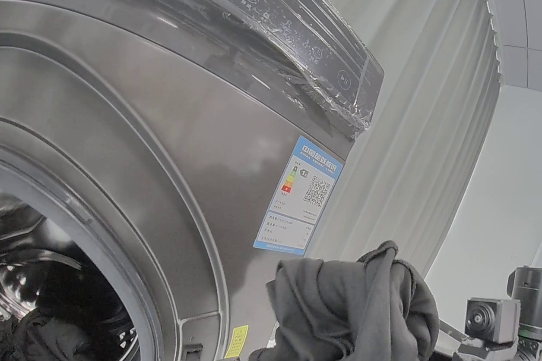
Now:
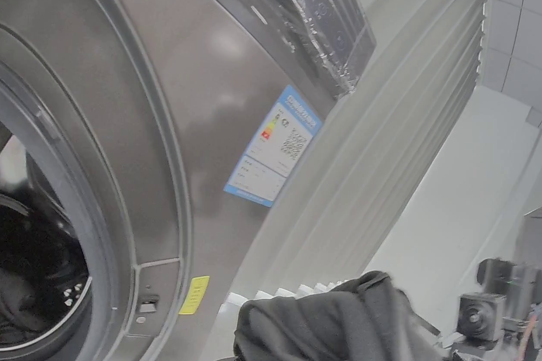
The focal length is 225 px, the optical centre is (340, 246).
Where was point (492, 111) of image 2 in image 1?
[523, 110]
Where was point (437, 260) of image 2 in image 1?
[491, 275]
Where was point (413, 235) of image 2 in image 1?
[463, 252]
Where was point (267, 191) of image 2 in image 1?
[297, 240]
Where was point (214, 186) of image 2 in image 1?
[243, 244]
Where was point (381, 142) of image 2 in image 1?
[416, 162]
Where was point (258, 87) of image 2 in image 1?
[270, 145]
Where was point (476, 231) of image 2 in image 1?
[527, 239]
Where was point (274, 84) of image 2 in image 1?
[286, 139]
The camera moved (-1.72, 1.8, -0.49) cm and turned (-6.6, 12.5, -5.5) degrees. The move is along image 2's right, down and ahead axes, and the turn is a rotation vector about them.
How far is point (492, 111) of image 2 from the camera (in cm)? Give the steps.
Same point in image 1: (523, 110)
Lens distortion: too large to triangulate
Depth ≈ 194.9 cm
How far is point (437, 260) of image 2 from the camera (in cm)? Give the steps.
Same point in image 1: (491, 275)
Lens distortion: too large to triangulate
Depth ≈ 223.2 cm
